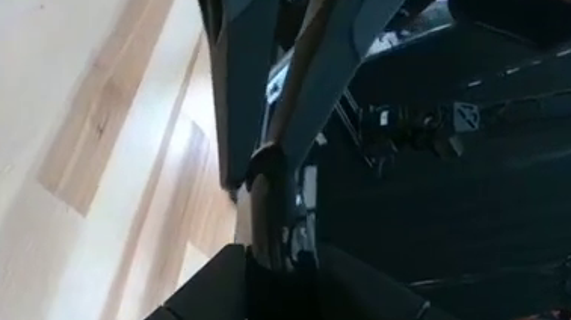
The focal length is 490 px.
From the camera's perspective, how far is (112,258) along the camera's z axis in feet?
0.932

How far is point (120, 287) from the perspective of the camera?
11.19 inches

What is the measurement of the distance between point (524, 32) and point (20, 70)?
0.244 metres

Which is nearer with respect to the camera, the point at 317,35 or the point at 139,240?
the point at 317,35

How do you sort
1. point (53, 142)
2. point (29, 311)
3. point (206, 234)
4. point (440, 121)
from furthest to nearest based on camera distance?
point (440, 121), point (206, 234), point (53, 142), point (29, 311)

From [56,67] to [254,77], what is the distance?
0.738 ft

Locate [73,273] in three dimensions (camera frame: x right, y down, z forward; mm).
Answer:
(-117, 63, 256)

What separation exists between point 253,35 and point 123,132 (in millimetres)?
239

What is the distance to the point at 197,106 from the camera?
417 millimetres

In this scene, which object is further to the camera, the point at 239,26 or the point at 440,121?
the point at 440,121

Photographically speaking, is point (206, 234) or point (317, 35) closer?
point (317, 35)

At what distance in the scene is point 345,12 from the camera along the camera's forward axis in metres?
0.111

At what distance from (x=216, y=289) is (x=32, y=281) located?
0.645 feet

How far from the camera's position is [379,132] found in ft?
2.449

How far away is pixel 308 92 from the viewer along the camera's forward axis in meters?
0.109

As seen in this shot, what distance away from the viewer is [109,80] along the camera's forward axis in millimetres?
326

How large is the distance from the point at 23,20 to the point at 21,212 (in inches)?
4.53

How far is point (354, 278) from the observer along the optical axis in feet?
0.285

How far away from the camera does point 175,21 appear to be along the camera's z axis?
0.421 meters

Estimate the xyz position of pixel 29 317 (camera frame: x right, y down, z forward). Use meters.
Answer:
(-0.126, 0.078, 0.225)

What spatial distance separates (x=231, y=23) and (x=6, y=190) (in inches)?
7.39

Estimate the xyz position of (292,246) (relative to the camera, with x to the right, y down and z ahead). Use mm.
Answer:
(1, 17, 93)

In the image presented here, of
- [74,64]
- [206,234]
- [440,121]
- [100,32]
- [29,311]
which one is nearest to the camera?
[29,311]
